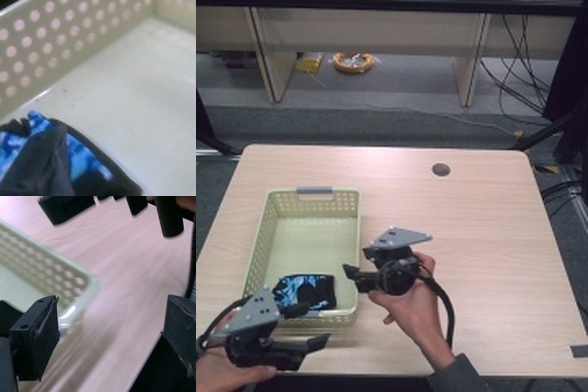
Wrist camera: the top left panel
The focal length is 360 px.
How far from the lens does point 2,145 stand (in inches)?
10.19

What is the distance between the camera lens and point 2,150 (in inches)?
10.08

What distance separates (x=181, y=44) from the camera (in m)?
0.34

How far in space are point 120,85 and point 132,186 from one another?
116 mm

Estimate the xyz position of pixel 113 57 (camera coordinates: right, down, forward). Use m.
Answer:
(0.015, -0.038, 0.349)

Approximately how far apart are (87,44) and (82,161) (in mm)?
140

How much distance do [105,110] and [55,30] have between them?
80 mm

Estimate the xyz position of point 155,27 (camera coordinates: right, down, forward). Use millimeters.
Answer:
(58, -70, 369)

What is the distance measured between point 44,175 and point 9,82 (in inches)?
9.34

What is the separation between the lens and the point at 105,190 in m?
0.21

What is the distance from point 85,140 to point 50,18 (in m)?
0.11

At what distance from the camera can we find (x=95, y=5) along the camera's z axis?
1.088 feet

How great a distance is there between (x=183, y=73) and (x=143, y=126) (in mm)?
67

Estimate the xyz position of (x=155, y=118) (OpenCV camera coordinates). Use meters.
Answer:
(0.046, 0.017, 0.285)

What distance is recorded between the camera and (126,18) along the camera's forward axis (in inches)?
14.29

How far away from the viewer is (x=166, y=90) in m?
0.30

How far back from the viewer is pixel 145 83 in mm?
314

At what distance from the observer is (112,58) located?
347mm
